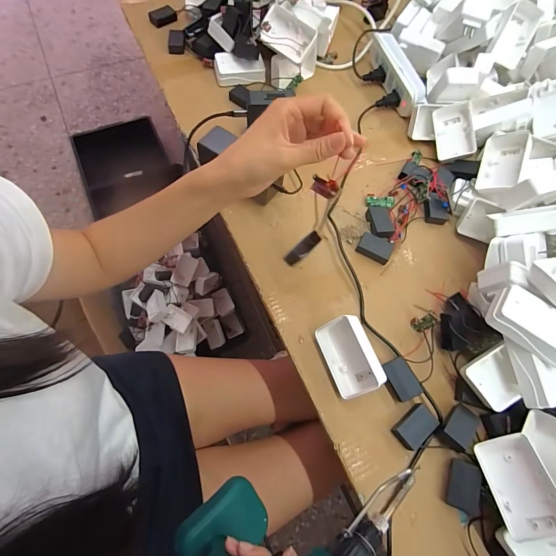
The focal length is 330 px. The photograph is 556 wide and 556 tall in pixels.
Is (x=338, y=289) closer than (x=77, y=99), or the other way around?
(x=338, y=289)

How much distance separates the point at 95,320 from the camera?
3.065 feet

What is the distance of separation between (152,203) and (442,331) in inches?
15.36

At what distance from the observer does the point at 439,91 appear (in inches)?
21.67

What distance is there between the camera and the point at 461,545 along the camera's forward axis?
0.363 m

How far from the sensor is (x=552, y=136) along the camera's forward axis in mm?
510

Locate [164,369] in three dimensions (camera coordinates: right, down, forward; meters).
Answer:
(-0.192, 0.156, 0.558)

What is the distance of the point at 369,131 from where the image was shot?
0.590 metres

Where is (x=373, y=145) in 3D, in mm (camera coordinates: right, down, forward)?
(164, -229, 574)

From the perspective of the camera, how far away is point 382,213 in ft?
1.663

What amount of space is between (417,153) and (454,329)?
0.311 metres

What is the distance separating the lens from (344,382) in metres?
0.406

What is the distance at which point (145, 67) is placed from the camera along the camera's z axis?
1564 millimetres

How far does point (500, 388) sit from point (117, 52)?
201.0cm

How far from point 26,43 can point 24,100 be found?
36.3 cm

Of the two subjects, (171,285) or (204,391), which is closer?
(204,391)

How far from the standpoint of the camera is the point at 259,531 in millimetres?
342

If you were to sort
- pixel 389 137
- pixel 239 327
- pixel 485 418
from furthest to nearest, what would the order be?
pixel 239 327, pixel 389 137, pixel 485 418

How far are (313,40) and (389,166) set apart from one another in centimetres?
23.8

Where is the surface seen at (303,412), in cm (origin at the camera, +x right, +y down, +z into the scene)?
(3.9, 21.2, 52.5)

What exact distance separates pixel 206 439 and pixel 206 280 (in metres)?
0.542

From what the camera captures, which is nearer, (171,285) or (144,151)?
(171,285)

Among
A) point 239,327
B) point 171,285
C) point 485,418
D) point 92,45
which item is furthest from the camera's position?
point 92,45
